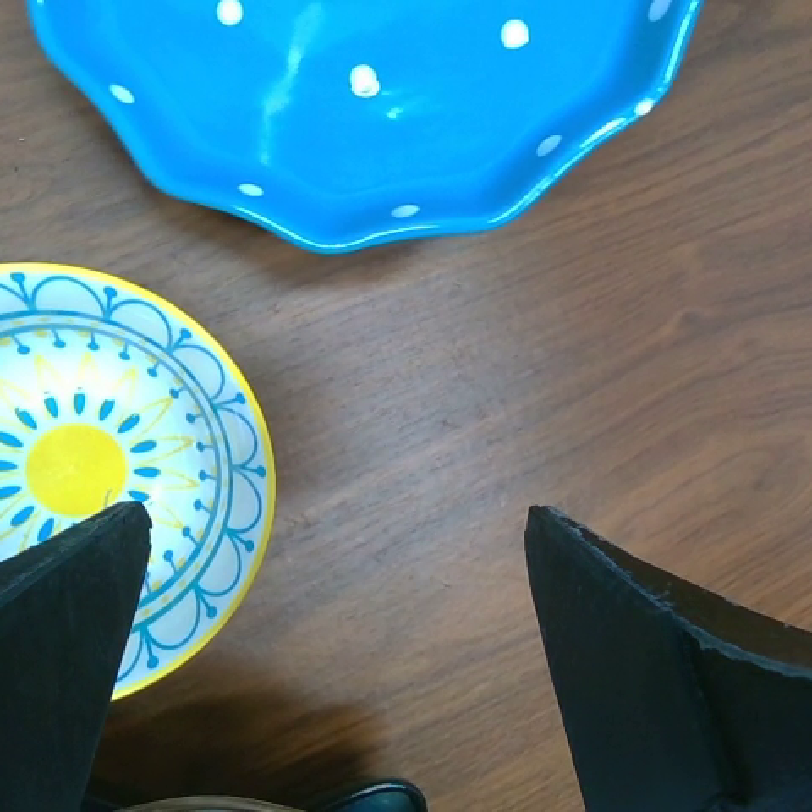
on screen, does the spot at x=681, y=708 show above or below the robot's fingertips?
Below
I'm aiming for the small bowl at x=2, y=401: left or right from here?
Left
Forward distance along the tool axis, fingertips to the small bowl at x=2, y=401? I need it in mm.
59 millimetres
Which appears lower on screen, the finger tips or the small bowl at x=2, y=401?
The finger tips
